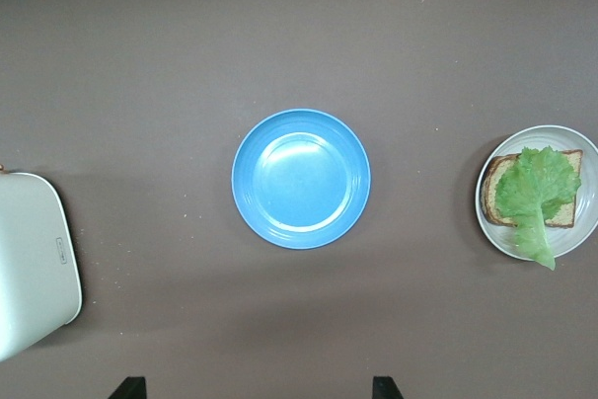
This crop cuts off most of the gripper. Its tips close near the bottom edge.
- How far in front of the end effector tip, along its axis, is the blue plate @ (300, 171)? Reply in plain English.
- Along the tool axis, the blue plate @ (300, 171) sits beyond the tool tip by 41 cm.
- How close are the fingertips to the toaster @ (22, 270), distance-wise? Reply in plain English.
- The Euclidean distance from the gripper fingertips to the toaster @ (22, 270) is 42 cm.
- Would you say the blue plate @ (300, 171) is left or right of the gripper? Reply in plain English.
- With respect to the fingers, the blue plate @ (300, 171) is located on the right.
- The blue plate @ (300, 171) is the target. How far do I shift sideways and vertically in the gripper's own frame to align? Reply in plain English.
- To center the blue plate @ (300, 171) on the tool axis, the gripper moves 3 cm right and 13 cm up.
